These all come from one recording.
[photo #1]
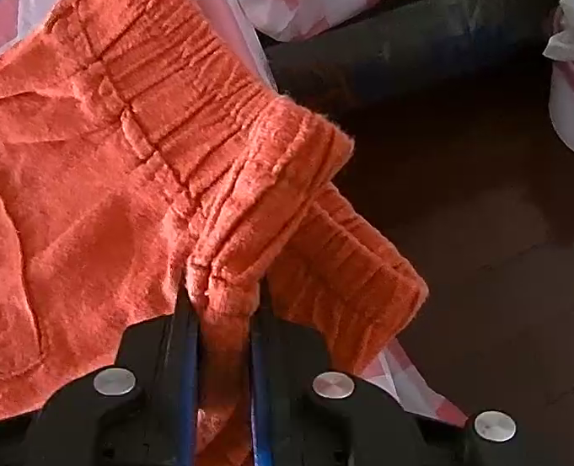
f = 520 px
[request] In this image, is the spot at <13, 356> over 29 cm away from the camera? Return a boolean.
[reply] False
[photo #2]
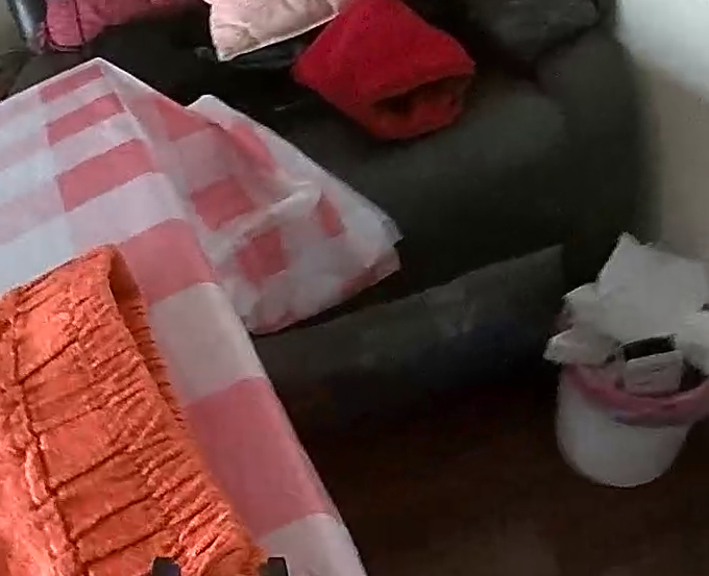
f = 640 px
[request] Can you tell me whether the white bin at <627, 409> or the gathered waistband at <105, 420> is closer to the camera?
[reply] gathered waistband
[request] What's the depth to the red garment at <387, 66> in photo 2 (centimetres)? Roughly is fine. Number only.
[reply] 71
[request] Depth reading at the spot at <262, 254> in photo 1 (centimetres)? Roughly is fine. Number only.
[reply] 11
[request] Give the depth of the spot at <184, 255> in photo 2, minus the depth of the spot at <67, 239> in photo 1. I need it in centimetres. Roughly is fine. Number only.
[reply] 9
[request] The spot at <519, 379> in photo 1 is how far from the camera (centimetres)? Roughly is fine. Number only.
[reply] 71
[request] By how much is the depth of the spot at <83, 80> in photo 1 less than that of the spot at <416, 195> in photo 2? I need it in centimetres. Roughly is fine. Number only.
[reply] 54
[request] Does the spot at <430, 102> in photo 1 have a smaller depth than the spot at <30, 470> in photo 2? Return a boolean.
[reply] False
